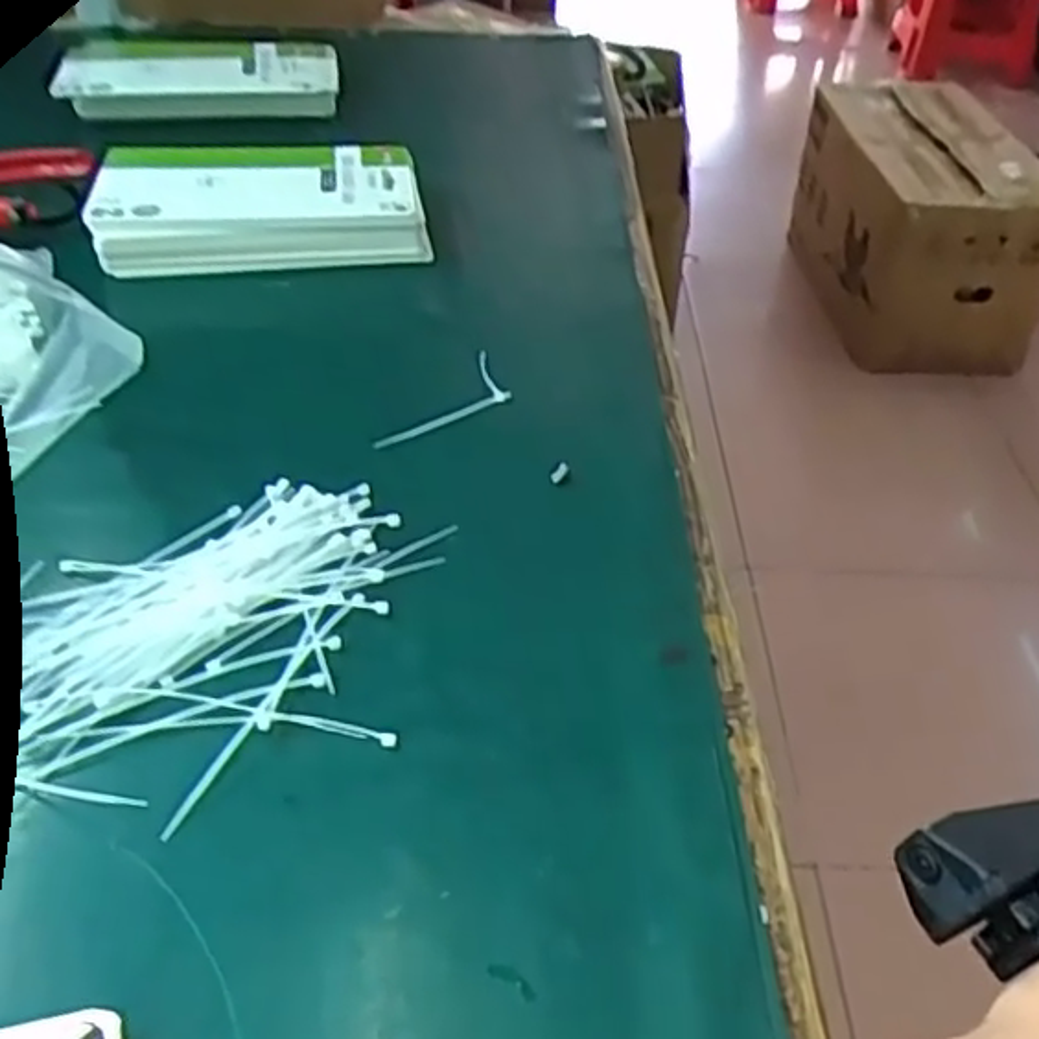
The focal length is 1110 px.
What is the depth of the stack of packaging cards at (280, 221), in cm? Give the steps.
Opposite edges: (82, 214), (424, 210)
Physical span ≈ 20.0 cm
Span in the image = √((424 - 82)² + (214 - 210)²) = 342 px
Distance from the camera = focal length · physical span / span in the image = 1110 · 20.0 / 342 = 64.9 cm
